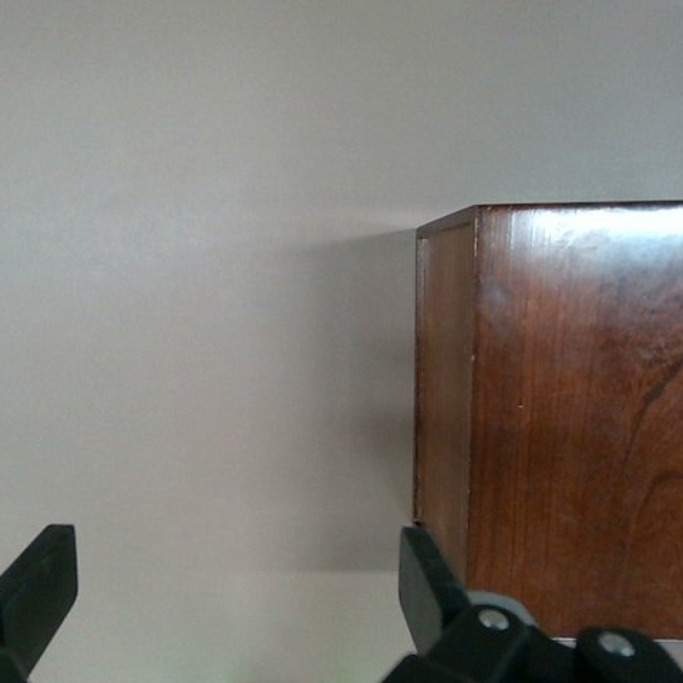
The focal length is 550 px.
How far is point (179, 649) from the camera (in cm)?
69.0
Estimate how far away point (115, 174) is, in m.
0.619
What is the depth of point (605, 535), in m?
0.426
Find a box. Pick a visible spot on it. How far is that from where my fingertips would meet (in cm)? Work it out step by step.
Where the fingertips would meet: pixel (237, 556), depth ≈ 16.4 cm
Box: pixel (581, 413), depth ≈ 41.5 cm
Ahead = object depth - fingertip depth = 41.5 - 16.4 = 25.1 cm
Right of the fingertips ≈ 24.4 cm
Down from the fingertips ≈ -1.2 cm
Distance = sqrt(ahead^2 + right^2 + down^2) = sqrt(25.1^2 + 24.4^2 + (-1.2)^2) = 35.0 cm
